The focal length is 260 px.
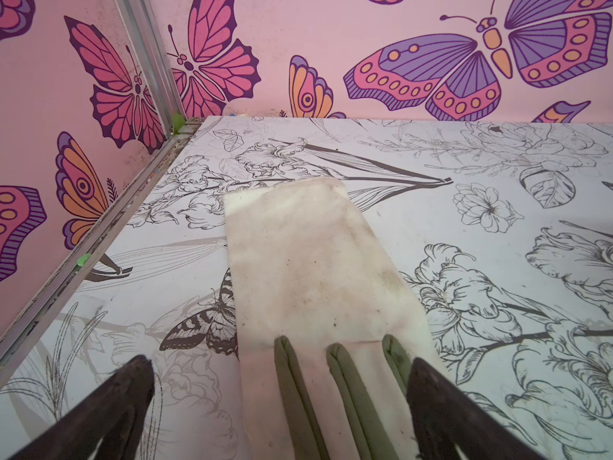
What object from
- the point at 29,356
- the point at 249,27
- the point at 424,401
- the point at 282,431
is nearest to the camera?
the point at 424,401

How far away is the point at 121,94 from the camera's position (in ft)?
1.11

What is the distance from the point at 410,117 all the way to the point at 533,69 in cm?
14.7

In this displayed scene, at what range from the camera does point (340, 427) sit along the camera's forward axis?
138 millimetres

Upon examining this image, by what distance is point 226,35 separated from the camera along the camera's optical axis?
362 mm

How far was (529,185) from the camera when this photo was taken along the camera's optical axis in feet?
0.96

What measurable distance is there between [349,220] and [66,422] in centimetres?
20.9

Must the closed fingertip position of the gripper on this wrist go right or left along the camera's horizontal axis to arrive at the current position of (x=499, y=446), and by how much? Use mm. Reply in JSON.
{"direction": "right", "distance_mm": 53}

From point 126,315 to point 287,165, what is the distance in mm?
222

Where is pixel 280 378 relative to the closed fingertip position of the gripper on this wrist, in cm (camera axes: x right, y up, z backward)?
(-0.6, -3.4, -5.9)

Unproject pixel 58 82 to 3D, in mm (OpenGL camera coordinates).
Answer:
(-270, 151, -251)

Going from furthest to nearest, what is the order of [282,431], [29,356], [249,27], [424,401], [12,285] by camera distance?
[249,27] → [12,285] → [29,356] → [282,431] → [424,401]

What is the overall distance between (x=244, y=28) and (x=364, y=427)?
1.446ft

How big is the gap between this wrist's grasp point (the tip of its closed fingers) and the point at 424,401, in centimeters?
4.8

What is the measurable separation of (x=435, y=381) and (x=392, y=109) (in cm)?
40.7

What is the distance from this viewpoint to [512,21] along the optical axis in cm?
33.5

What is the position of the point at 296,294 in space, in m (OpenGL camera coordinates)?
(-0.009, -0.044, -0.191)

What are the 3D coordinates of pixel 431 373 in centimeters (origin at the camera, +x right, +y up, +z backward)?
(3.8, -4.2, -8.6)

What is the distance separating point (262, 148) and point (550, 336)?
0.32 metres

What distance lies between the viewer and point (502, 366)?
6.97 inches

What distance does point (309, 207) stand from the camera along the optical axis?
25.3 cm

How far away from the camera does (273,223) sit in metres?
0.24

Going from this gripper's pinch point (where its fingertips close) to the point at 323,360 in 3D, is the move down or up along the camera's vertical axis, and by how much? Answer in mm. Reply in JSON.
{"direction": "down", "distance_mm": 26}

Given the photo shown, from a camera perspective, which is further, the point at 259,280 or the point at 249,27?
the point at 249,27

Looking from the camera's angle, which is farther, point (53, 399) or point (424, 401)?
point (53, 399)

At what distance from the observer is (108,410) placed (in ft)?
0.22

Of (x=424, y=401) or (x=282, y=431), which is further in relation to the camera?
(x=282, y=431)
